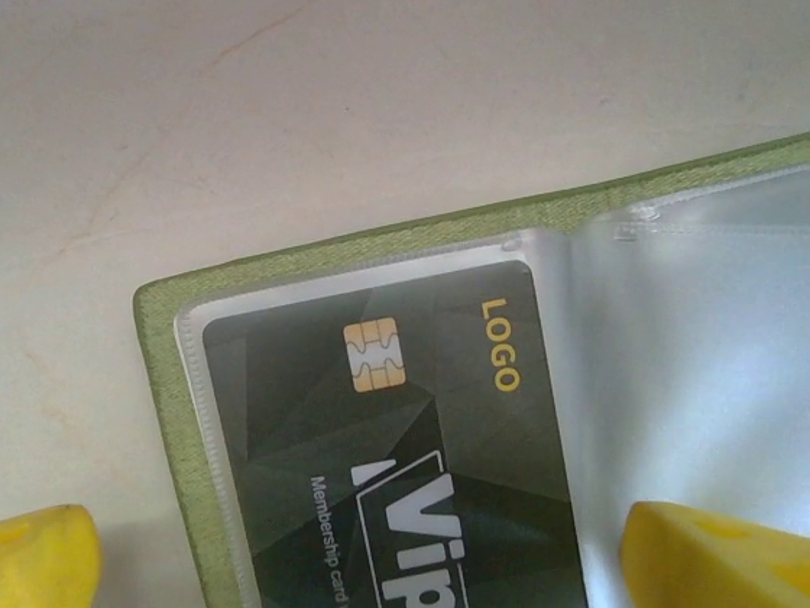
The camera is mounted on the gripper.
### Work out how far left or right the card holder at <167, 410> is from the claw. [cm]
3.4 centimeters left

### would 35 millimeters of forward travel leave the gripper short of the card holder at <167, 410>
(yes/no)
No

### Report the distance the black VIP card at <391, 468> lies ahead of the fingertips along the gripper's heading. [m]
0.006 meters

